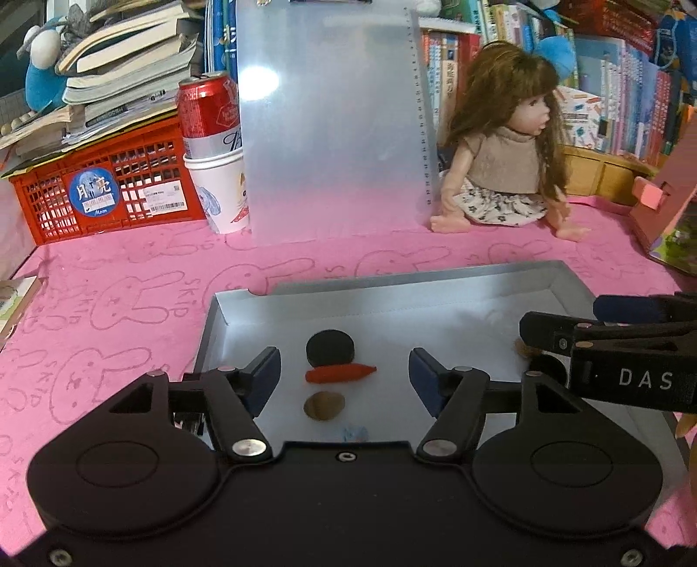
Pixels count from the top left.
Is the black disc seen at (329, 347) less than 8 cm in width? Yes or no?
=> Yes.
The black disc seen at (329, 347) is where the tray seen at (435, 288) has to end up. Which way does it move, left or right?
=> Left.
